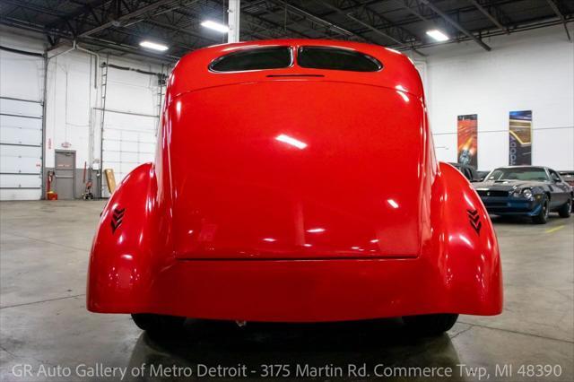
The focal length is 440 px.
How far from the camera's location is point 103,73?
1900cm

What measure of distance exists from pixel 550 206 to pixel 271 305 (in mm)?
9428

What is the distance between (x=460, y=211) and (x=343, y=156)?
0.61 metres

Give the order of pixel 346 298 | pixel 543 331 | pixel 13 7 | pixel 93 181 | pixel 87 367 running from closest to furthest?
pixel 346 298 < pixel 87 367 < pixel 543 331 < pixel 13 7 < pixel 93 181

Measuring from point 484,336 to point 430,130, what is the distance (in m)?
1.22

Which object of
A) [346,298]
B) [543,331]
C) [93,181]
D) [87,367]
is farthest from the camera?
[93,181]

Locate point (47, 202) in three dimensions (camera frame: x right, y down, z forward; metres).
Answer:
(-8.61, 0.40, 15.74)

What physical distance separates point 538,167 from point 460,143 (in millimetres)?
9182

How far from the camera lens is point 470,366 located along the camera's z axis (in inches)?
79.5

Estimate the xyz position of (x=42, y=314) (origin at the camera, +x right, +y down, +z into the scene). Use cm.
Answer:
(-154, 78, 276)

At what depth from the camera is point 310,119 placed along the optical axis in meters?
1.82

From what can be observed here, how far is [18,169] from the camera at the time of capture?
54.5 ft

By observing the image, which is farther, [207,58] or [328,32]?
[328,32]

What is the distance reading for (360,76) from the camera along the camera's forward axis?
2.01 m

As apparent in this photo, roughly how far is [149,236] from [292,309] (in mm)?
669

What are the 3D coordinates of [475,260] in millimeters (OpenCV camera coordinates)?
(756, 278, 1757)

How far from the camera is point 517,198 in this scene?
8305 millimetres

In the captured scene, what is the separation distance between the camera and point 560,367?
2004 mm

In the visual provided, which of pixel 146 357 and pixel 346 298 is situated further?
pixel 146 357

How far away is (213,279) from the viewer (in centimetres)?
162

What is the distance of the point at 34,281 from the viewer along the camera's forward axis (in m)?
3.65

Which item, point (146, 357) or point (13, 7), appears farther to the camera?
point (13, 7)

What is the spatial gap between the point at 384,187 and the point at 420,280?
0.38 metres
